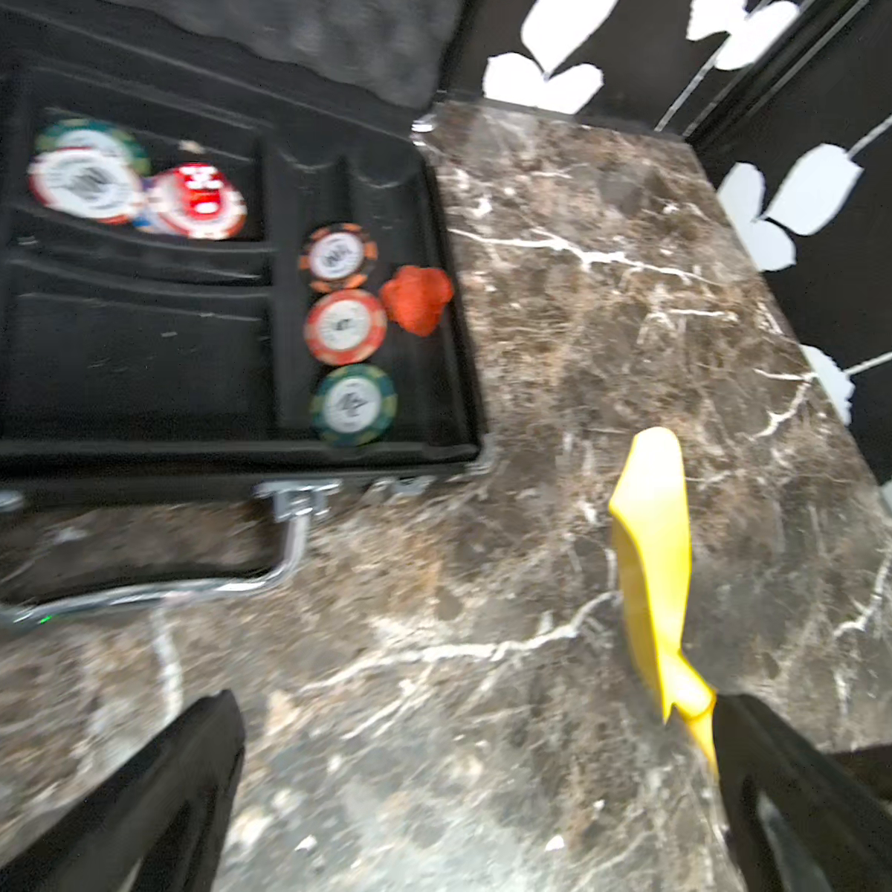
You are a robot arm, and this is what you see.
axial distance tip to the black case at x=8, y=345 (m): 0.121
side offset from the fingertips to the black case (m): 0.177 left
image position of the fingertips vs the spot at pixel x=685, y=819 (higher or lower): higher
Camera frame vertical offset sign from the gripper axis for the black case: up
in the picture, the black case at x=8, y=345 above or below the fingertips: above
